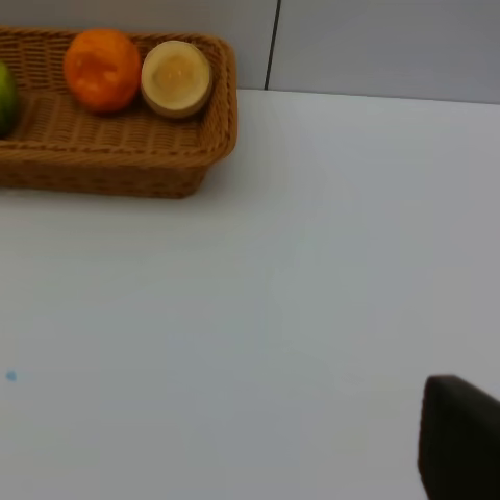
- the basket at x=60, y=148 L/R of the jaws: Left
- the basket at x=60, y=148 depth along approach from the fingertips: 0.387 meters
